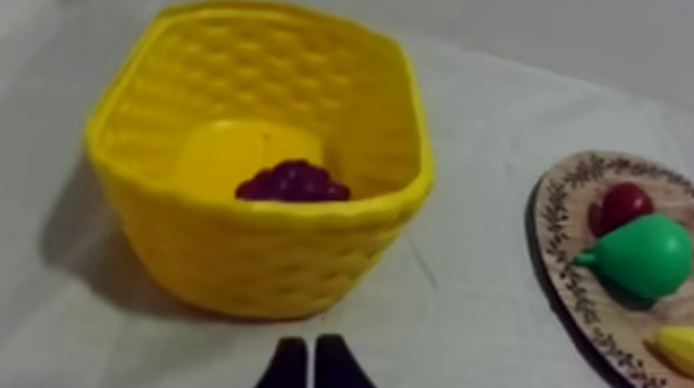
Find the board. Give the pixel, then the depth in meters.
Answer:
[579,287], 0.388 meters

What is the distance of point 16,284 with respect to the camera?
322 millimetres

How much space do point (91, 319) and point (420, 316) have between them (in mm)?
211

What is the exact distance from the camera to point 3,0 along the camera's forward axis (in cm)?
52.4

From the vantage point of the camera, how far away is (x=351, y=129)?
452 mm

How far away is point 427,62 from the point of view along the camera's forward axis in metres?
0.643

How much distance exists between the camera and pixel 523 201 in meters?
0.468

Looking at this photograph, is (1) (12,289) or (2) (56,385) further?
(1) (12,289)

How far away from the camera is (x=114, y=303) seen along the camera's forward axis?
1.068ft

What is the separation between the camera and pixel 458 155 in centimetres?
50.6

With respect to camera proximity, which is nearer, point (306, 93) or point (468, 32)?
point (306, 93)

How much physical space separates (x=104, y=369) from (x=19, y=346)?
60 millimetres

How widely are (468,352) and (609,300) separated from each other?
5.23 inches

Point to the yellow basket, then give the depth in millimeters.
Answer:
[261,258], 276 millimeters

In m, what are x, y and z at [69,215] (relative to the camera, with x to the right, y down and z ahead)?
(-0.204, 0.014, 0.376)

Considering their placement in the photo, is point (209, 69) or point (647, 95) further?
point (647, 95)

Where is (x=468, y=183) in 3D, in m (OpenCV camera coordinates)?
(0.104, -0.009, 0.474)

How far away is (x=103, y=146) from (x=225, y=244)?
88 mm

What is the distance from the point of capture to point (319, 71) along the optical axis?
45.0cm
